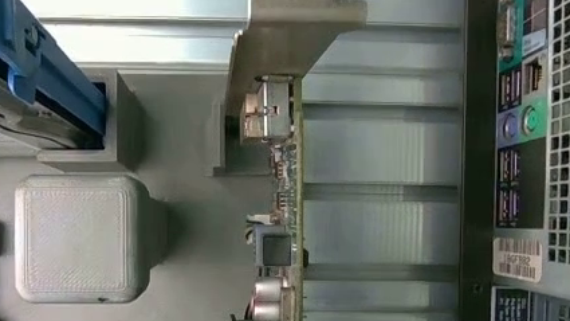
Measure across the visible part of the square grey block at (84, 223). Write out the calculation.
Physical span ≈ 2.9 cm
Edge pixels: (84, 173), (84, 302)
Span in pixels = 302 - 173 = 129 px
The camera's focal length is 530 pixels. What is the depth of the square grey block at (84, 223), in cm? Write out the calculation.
Distance from the camera = focal length · physical span / span in pixels = 530 · 2.9 / 129 = 11.9 cm
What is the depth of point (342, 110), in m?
0.261
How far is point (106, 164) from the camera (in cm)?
22.2
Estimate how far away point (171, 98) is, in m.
0.255
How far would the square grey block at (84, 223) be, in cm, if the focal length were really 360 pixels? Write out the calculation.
Distance from the camera = focal length · physical span / span in pixels = 360 · 2.9 / 129 = 8.1 cm
